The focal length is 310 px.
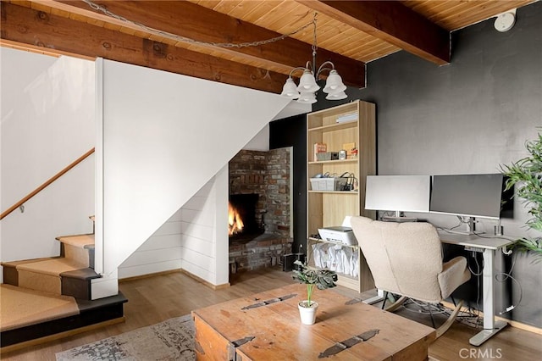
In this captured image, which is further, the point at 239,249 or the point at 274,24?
the point at 239,249

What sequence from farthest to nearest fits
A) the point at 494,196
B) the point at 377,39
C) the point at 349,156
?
the point at 349,156 → the point at 377,39 → the point at 494,196

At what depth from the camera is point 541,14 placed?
258cm

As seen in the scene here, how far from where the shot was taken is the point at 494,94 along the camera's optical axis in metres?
2.88

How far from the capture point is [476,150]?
3000mm

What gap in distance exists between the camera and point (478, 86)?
9.80 ft

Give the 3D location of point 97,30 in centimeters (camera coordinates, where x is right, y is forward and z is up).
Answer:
(-159, 287, 137)

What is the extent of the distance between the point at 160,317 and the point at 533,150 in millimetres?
3563

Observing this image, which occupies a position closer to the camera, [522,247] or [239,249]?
[522,247]

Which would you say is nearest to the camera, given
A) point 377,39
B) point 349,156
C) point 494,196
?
point 494,196

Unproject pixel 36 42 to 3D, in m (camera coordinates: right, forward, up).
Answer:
(-1.95, 2.61, 1.15)

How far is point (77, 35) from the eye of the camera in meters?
2.78

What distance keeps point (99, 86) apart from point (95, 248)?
1.50 m

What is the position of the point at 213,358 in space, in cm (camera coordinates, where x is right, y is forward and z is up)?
(-32, 174, -99)

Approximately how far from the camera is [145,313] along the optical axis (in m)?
3.10

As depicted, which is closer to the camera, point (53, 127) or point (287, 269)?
point (53, 127)

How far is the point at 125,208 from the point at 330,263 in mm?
2550

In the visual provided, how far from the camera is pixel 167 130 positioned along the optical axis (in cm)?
319

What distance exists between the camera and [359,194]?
12.3 feet

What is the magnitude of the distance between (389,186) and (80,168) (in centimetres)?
367

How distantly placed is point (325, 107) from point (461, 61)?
1.77 m

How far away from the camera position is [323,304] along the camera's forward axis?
2.11m

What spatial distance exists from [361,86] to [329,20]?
4.48ft
